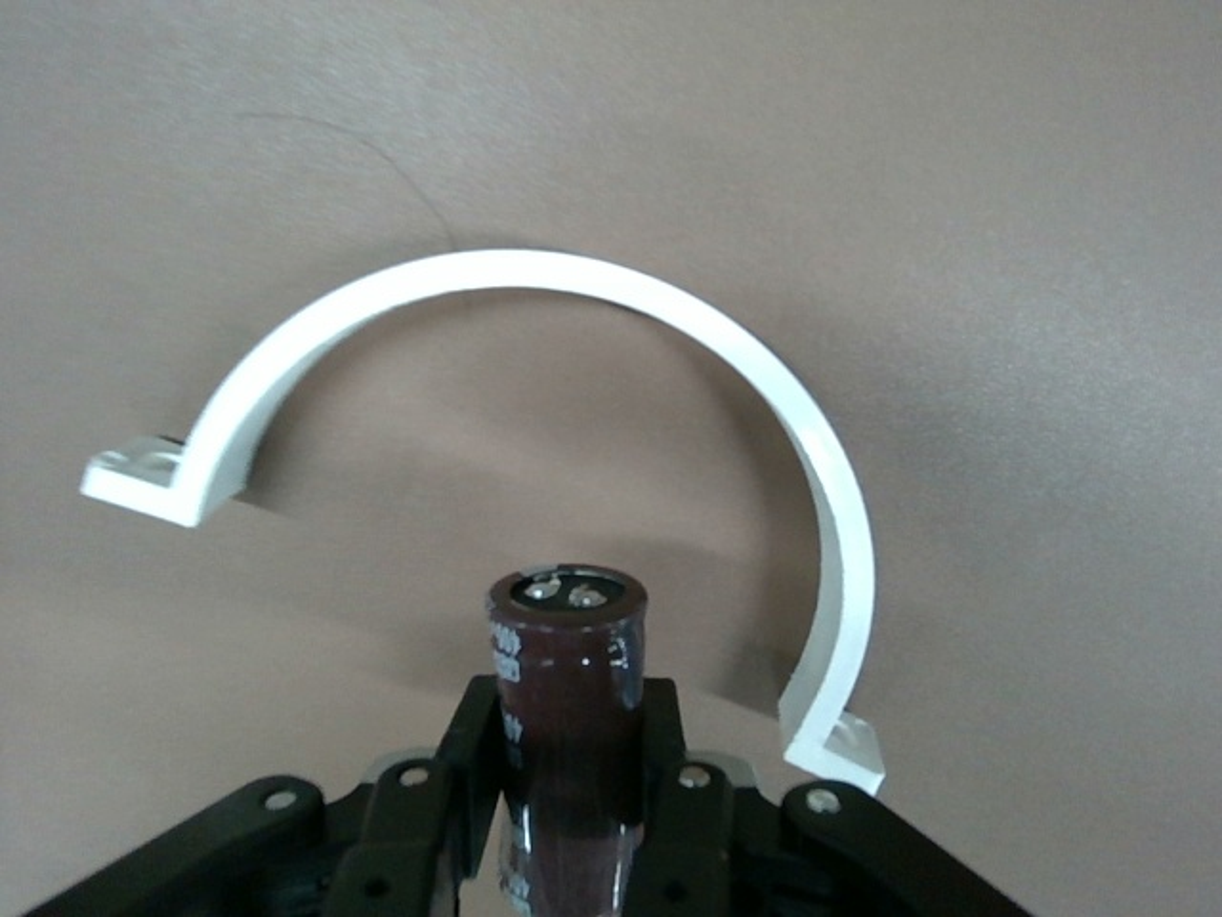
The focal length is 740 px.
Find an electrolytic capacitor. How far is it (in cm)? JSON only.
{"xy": [568, 660], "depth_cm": 12.3}
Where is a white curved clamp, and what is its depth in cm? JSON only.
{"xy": [581, 276], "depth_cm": 14.8}
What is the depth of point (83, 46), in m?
0.158
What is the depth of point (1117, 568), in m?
0.192
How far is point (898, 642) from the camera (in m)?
0.198
